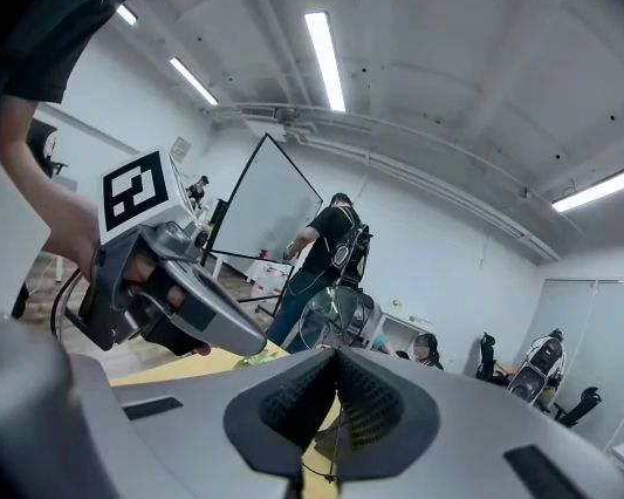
Q: depth from camera for the point at (294, 107)
Measure in feet.
A: 8.4
Q: the point at (213, 144) or the point at (399, 280) nearer to camera
A: point at (399, 280)
Q: Check which of the point at (225, 364) and the point at (357, 97) is farther from the camera.
A: point at (357, 97)
Q: Which of the point at (245, 287) and the point at (375, 332) is at the front, depth-wise?
A: point at (375, 332)
